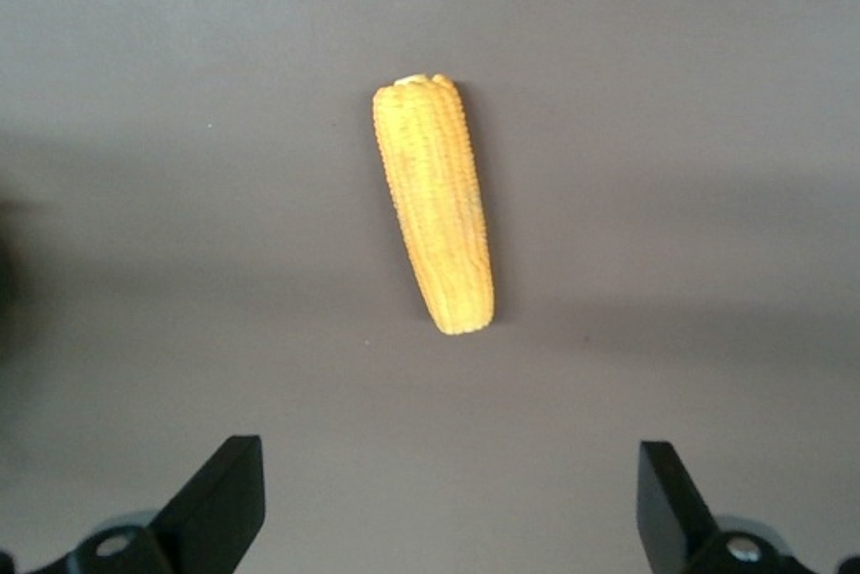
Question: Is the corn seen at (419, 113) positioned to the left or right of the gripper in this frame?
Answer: To bring the tool in line with the corn seen at (419, 113), nudge it left.

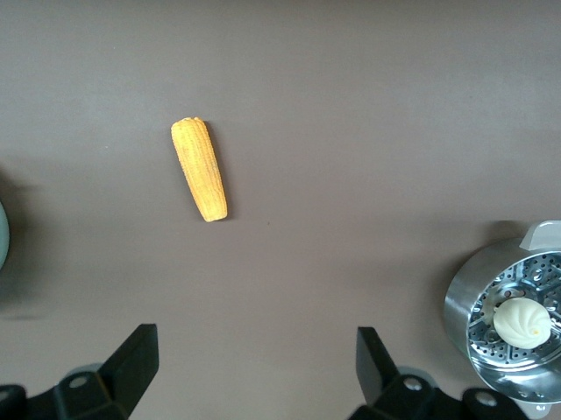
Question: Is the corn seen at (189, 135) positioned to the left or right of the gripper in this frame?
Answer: To bring the tool in line with the corn seen at (189, 135), nudge it left.

